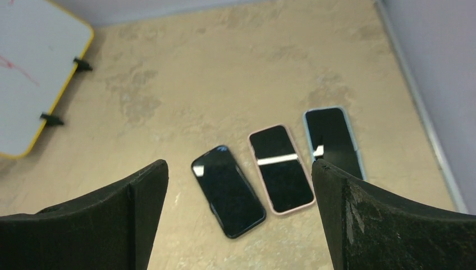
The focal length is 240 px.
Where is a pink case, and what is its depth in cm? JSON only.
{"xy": [281, 168], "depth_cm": 40.7}
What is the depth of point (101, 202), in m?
0.082
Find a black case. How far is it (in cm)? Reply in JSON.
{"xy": [228, 191], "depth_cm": 40.5}
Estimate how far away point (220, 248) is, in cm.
38.2
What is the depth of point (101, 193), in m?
0.092
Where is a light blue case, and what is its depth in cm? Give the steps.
Location: (333, 141)
Endpoints: (310, 151), (355, 140)
Span in the image = sqrt((355 - 310)^2 + (151 - 140)^2) = 46 px
Real span: about 7.8 cm
Distance from the camera = focal length * real span / span in the image = 240 * 7.8 / 46 = 40.7 cm
